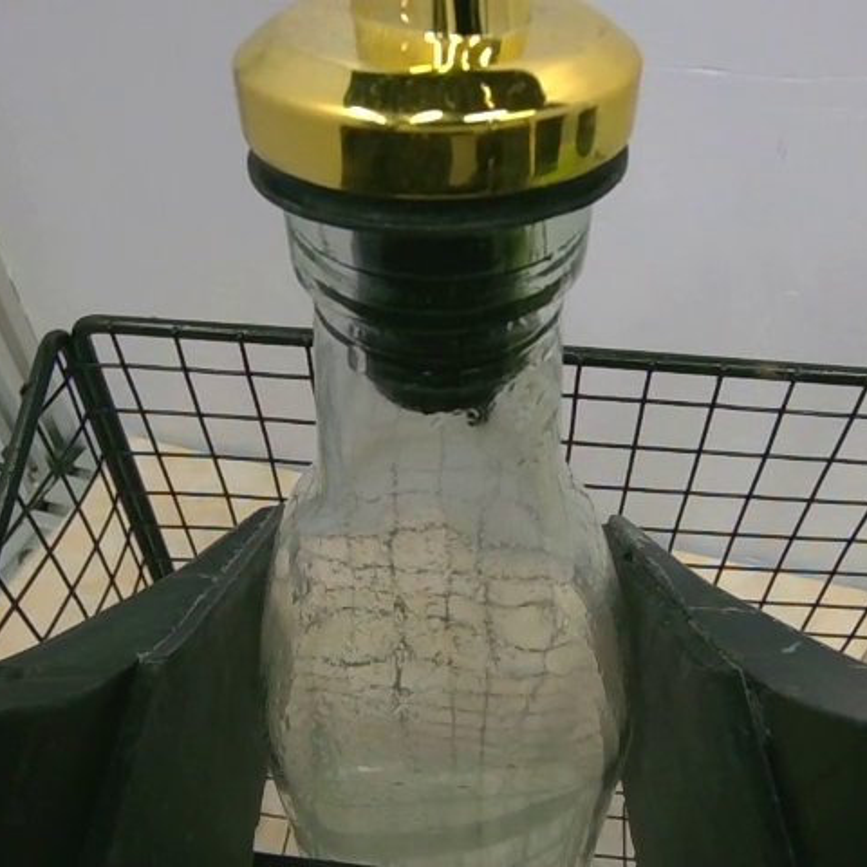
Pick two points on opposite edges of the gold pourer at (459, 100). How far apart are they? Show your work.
Actual span ≈ 3.4 cm
Edge pixels: (239, 100), (634, 100)
Span in the image = 634 - 239 = 395 px
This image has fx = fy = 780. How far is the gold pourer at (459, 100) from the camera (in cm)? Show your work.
Distance from the camera = focal length * actual span / span in the image = 780 * 3.4 / 395 = 6.7 cm
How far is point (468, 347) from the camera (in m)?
0.078
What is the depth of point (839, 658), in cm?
8.1
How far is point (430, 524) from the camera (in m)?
0.090
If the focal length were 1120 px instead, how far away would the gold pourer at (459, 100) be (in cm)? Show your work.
Distance from the camera = focal length * actual span / span in the image = 1120 * 3.4 / 395 = 9.6 cm
